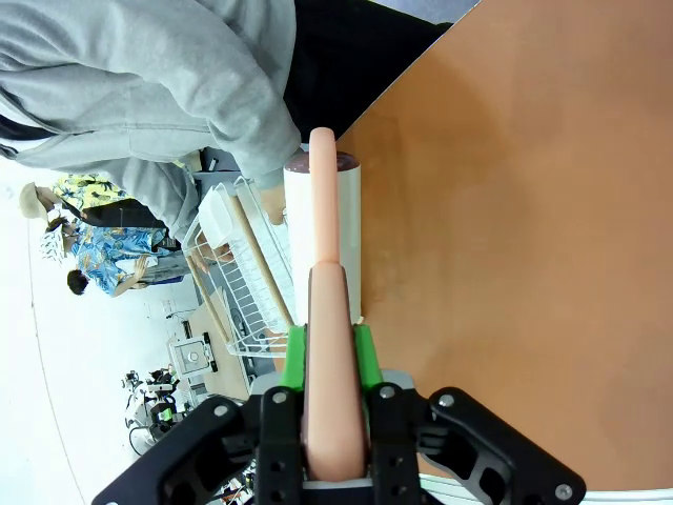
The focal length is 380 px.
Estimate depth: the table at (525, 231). approximately 0.39 m
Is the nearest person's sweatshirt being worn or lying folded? Being worn
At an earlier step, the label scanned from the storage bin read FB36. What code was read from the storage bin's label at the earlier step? The code read from the storage bin's label was FB36.
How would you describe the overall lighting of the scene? Bright and even
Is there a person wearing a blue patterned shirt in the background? Yes, a person in the background is wearing a blue patterned shirt.
